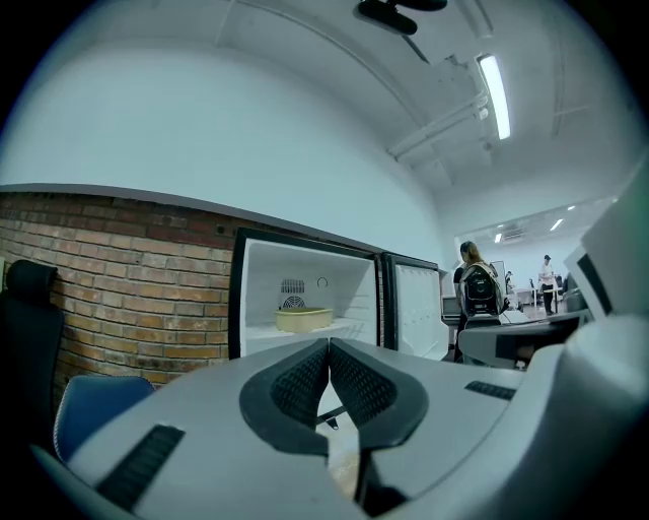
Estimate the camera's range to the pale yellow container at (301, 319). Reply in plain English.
It's about 37.4 centimetres away.

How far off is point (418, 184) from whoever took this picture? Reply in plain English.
About 219.7 centimetres from the camera.

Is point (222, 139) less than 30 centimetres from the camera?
No.

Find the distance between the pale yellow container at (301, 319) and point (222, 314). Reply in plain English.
Looks like 44.6 centimetres.

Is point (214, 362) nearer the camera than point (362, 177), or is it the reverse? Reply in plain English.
Looks like point (214, 362).

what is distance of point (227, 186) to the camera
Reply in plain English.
Point (227, 186) sits about 56.0 centimetres away.

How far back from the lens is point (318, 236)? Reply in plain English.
The depth is 89.9 centimetres.

